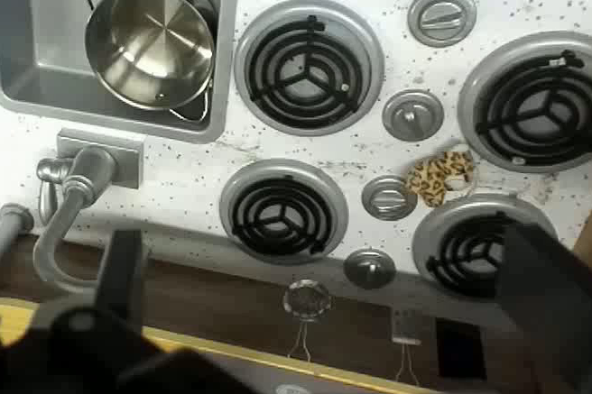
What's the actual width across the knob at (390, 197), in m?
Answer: Close to 0.054 meters.
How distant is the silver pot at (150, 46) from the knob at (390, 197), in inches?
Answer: I get 11.0 inches.
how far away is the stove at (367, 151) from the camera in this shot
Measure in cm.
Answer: Close to 63.8 centimeters.
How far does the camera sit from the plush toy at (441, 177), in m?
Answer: I'd estimate 0.614 meters.
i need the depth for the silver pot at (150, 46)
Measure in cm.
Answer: 63.9 centimeters, roughly.
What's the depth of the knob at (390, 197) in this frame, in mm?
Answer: Looks like 660 millimeters.
